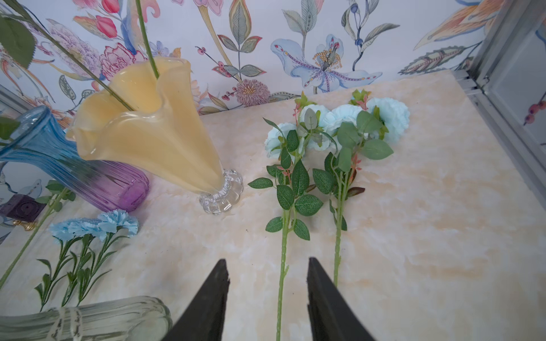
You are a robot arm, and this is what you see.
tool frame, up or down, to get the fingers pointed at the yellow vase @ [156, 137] Up.
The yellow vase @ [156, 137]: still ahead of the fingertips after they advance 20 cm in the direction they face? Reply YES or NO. NO.
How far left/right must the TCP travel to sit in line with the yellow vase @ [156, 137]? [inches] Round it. Left by 5 in.
